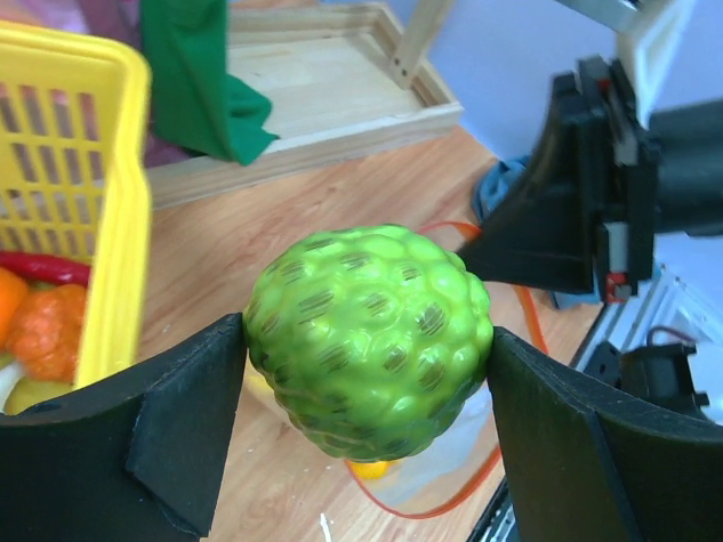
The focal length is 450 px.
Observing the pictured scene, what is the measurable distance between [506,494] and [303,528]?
21.4 cm

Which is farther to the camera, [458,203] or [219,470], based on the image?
[458,203]

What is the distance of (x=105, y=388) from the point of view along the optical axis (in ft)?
0.283

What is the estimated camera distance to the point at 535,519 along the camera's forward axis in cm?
10.2

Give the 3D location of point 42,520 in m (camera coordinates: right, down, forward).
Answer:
(-0.044, 0.034, 0.061)

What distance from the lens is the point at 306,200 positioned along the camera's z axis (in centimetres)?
55.1

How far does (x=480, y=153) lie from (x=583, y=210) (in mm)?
514

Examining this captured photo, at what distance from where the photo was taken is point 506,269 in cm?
25.0

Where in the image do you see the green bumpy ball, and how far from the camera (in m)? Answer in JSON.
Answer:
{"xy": [362, 294], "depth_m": 0.117}

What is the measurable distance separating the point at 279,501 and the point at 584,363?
40.4 cm

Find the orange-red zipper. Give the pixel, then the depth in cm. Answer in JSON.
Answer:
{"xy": [454, 500], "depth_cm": 43.6}

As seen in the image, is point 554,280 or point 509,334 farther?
point 554,280

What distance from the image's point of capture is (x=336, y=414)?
11.5cm

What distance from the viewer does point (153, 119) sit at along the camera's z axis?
412 millimetres

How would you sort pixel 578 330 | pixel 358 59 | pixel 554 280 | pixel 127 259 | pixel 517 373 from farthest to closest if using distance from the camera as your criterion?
pixel 358 59 → pixel 578 330 → pixel 554 280 → pixel 127 259 → pixel 517 373

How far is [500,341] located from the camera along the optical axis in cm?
13.1

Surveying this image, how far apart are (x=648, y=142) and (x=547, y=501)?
137 millimetres

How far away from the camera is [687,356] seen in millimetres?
408

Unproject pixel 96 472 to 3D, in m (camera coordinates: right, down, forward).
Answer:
(-0.040, 0.031, 0.067)
